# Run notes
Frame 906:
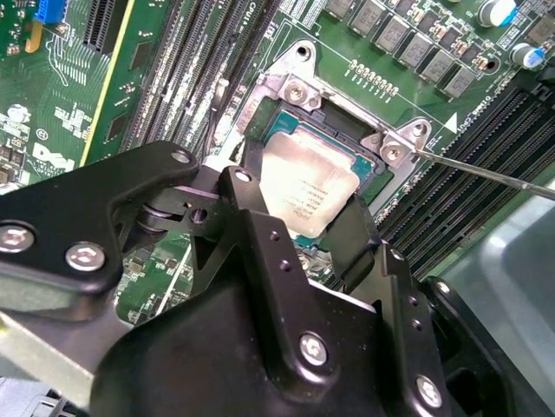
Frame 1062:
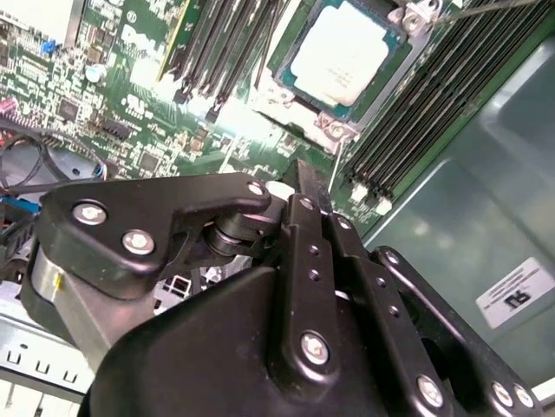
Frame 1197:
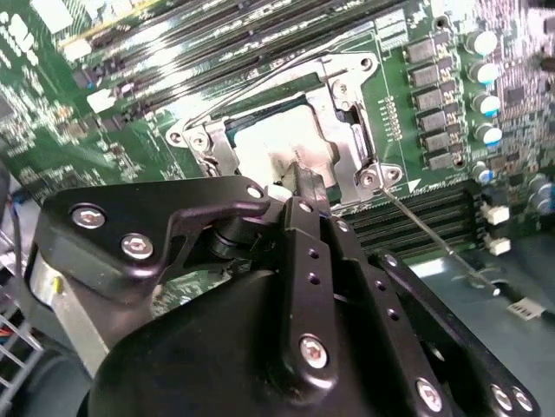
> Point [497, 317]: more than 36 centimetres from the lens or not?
no
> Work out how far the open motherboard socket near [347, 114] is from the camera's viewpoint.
15.9 centimetres
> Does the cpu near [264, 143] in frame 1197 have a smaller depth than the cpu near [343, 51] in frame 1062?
yes
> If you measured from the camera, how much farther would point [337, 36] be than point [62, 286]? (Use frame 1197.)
7.1 centimetres
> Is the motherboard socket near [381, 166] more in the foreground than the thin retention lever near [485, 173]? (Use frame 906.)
no
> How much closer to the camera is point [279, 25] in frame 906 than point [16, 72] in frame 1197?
3.2 centimetres
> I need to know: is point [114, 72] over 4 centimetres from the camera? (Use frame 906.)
yes
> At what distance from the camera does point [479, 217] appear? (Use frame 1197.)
16.9 centimetres
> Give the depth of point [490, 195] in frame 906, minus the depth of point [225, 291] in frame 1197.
7.5 centimetres
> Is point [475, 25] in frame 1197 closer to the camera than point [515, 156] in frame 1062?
yes
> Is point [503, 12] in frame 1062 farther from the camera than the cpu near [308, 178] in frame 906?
yes
